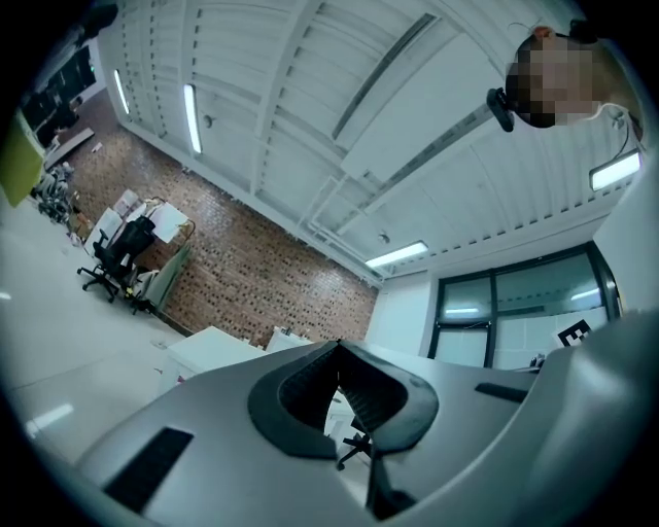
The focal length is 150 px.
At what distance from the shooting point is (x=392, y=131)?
40.83 inches

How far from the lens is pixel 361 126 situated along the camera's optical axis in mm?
1130

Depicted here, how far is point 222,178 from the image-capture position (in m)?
2.392

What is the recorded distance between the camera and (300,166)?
2008 mm

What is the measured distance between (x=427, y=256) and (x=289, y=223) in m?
2.651

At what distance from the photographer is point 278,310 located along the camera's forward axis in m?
2.424

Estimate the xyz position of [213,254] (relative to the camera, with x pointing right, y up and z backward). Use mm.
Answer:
(-1954, 148, -2124)

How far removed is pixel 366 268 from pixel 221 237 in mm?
2920

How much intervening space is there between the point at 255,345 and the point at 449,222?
3378mm

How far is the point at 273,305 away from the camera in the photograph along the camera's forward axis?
2.408 meters

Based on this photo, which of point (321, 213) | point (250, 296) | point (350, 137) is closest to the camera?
point (350, 137)

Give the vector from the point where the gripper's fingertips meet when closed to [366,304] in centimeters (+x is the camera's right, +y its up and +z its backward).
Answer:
(64.4, -81.5, -315.7)

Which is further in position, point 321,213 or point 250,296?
point 321,213

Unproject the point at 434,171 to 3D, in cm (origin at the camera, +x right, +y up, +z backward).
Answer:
(107.9, 102.1, -140.2)

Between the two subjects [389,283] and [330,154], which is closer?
[330,154]

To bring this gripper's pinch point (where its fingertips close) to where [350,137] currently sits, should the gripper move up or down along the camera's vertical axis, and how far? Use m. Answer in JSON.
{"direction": "up", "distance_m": 1.258}

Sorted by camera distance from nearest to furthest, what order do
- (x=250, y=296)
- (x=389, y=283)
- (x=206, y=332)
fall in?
(x=206, y=332)
(x=250, y=296)
(x=389, y=283)

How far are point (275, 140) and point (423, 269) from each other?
3.154 m

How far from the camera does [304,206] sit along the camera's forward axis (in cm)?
272.5

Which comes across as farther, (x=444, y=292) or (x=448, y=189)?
(x=444, y=292)

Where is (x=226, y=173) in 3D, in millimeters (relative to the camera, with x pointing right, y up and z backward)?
(-2153, 1781, -2437)

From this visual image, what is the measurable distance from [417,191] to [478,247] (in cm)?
130.6

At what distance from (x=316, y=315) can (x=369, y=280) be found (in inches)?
55.31

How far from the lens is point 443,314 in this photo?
7.513ft

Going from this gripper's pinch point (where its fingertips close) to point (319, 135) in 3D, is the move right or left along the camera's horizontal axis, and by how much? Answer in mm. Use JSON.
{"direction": "left", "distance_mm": 198}

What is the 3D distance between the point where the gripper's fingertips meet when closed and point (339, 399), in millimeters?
769

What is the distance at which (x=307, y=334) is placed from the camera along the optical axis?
254.3 cm
